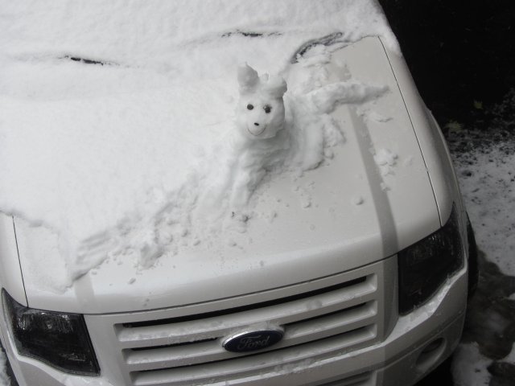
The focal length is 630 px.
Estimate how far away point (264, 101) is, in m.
2.059
